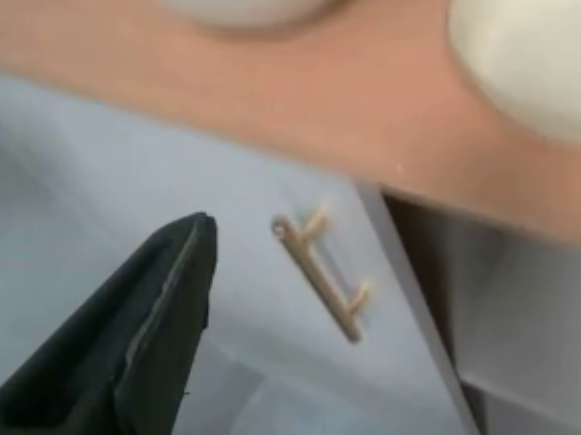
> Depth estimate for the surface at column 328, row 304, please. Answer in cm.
46.5 centimeters
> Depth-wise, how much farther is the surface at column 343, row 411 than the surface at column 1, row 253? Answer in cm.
32.7 centimeters
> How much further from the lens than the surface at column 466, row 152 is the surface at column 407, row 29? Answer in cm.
5.6 centimeters
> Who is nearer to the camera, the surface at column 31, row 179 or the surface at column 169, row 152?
The surface at column 169, row 152
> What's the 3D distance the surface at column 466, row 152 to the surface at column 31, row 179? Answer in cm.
55.3 centimeters
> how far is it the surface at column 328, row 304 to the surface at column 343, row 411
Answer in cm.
64.6 centimeters
